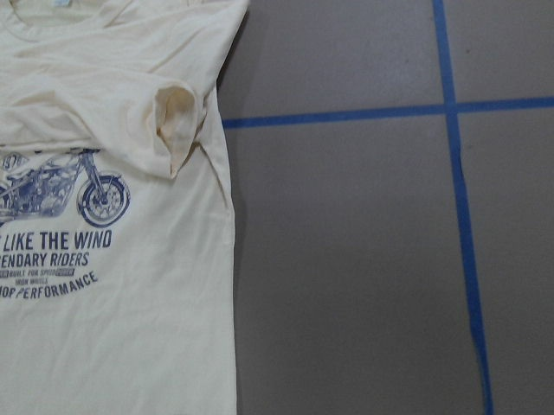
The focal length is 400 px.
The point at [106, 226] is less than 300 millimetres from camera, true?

No.

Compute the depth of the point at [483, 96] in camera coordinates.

Approximately 352 millimetres.

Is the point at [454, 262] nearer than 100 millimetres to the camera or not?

No.

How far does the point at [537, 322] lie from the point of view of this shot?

Approximately 303 millimetres.

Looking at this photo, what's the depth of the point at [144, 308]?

Approximately 351 millimetres.

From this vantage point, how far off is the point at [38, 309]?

Approximately 361 millimetres.

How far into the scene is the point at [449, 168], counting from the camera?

Approximately 341 millimetres.

